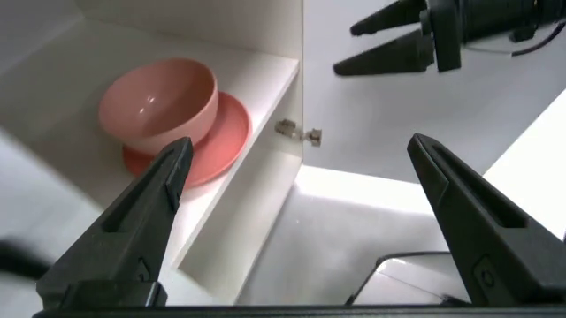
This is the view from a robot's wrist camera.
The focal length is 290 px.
[request] Now determine: the pink plate at x=225, y=132 or the point at x=57, y=71, which is farther from the camera?
[reply] The point at x=57, y=71, it's more distant.
